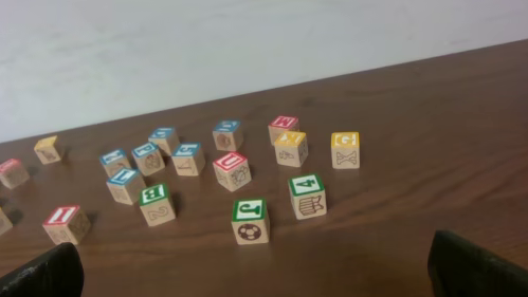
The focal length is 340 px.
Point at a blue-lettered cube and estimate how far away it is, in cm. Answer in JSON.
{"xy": [147, 155], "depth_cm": 44.2}
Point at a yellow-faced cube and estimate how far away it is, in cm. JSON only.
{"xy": [290, 144], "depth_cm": 39.8}
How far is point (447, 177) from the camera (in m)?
0.346
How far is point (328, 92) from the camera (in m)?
0.567
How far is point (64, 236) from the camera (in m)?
0.359
